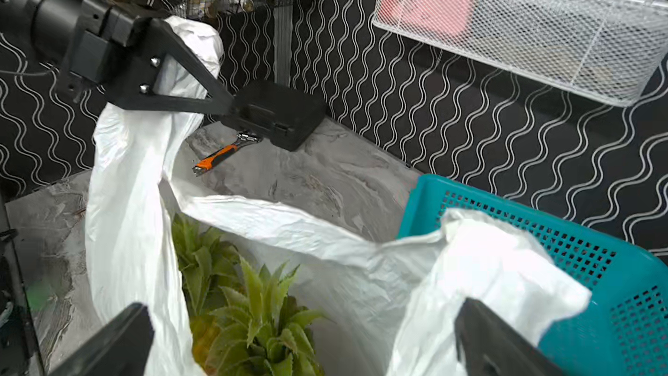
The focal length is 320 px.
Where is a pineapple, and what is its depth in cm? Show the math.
Location: (267, 375)
Edges: (212, 344), (313, 344)
Apparent span = 313 - 212 = 101 px
Actual span ≈ 7.7 cm
Depth = focal length · actual span / apparent span = 320 · 7.7 / 101 = 24.4 cm
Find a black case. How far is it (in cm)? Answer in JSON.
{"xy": [279, 113], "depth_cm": 81.4}
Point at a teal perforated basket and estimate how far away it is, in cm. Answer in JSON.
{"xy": [633, 349], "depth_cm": 43.5}
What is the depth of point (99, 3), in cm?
20.9
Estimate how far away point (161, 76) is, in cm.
23.9
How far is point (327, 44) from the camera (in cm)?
88.3
